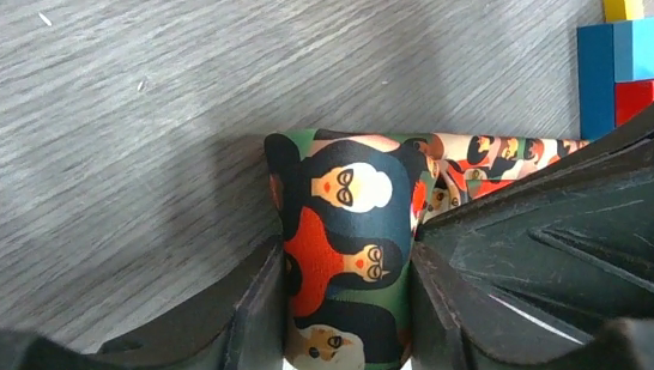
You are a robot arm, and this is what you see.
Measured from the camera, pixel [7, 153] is 11.7cm away.
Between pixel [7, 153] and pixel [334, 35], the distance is 10.1cm.
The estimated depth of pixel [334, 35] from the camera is 17.2cm.
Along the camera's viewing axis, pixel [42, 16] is 11.9cm out.
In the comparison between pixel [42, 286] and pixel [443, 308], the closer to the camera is pixel [443, 308].
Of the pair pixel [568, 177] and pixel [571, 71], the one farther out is pixel [571, 71].
